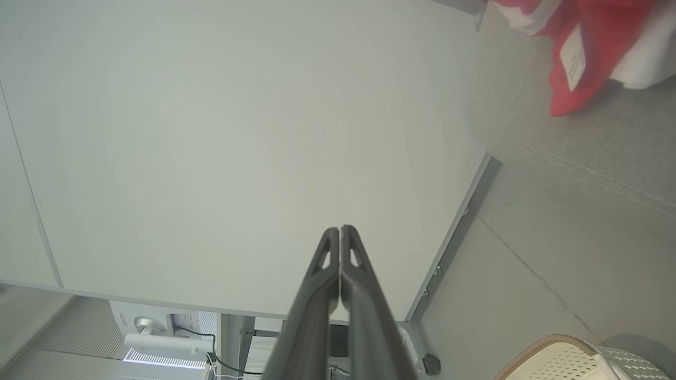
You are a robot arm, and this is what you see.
From the viewpoint of this photo, the point at (541, 264) is 556 mm away.
Of the point at (155, 332) and the point at (142, 188), the shallower in depth is the point at (142, 188).
From the viewpoint of this photo, the point at (140, 85) is 554 mm away.
